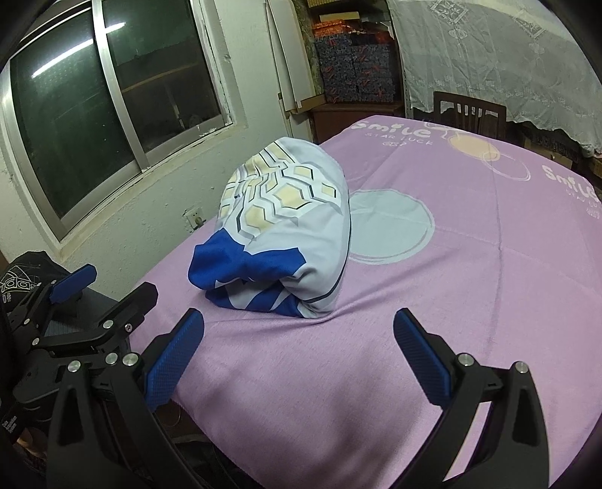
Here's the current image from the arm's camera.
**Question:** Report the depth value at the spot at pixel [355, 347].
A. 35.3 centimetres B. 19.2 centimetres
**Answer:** B.

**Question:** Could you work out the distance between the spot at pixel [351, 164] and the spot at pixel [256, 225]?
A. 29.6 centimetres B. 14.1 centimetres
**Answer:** A.

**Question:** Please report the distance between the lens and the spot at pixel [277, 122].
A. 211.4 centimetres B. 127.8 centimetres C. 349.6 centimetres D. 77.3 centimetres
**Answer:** B.

